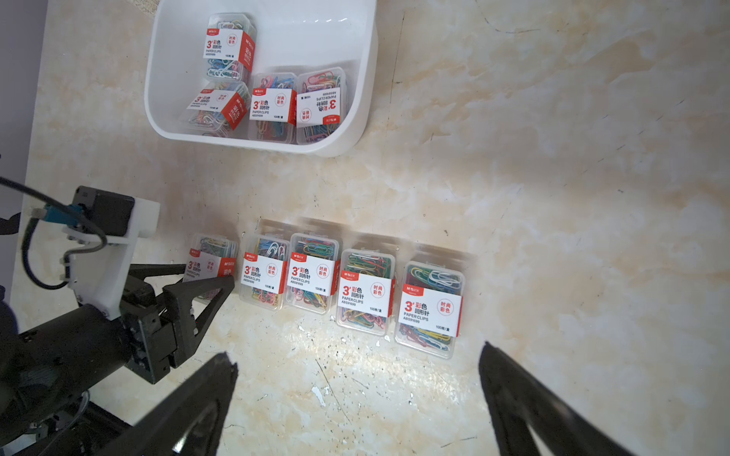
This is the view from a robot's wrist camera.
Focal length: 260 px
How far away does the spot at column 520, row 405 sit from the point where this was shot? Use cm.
About 7.5cm.

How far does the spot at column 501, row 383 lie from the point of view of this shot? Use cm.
About 8.4cm.

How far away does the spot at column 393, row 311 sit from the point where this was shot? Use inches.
About 10.0in.

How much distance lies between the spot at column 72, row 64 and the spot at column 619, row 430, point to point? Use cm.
About 81.2cm.

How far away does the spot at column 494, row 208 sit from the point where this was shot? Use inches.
About 9.1in.

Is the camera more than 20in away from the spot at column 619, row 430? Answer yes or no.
No.

